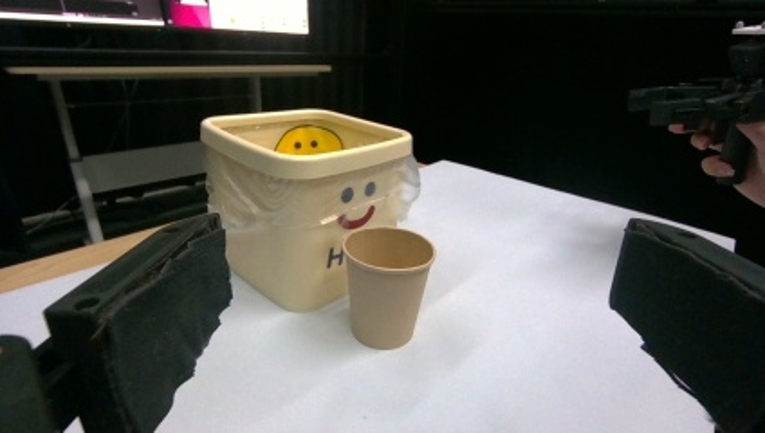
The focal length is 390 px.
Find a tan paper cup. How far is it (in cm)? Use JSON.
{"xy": [388, 253], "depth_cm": 34.9}
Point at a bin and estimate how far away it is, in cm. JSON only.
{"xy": [293, 199], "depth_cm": 30.8}
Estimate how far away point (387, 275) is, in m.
0.283
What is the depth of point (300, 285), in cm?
34.5
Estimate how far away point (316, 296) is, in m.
0.357
